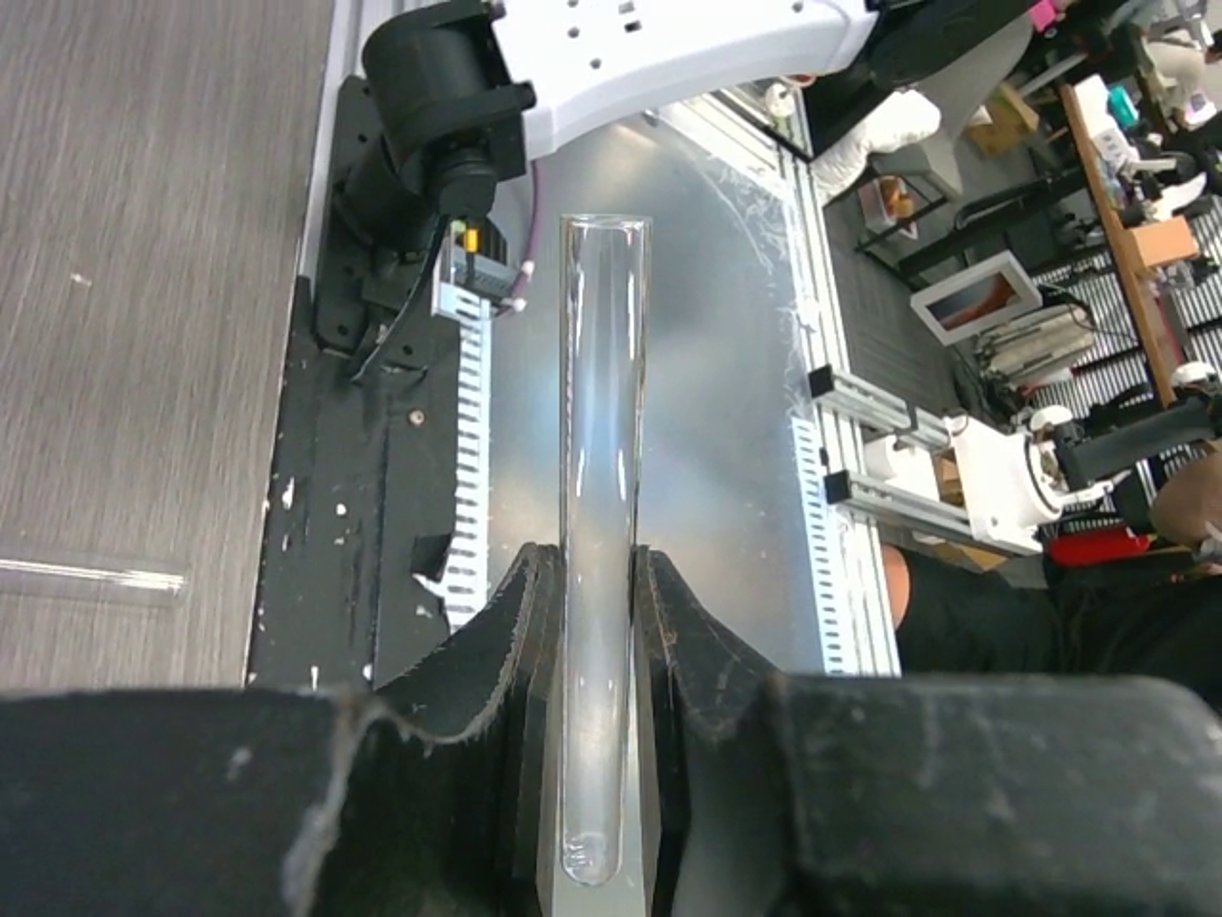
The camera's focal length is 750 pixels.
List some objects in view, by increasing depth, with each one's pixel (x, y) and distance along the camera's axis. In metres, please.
cardboard box: [949, 488]; 0.914 m
cardboard box: [1152, 247]; 2.373 m
white framed picture: [995, 291]; 3.388 m
cardboard box: [1012, 119]; 4.179 m

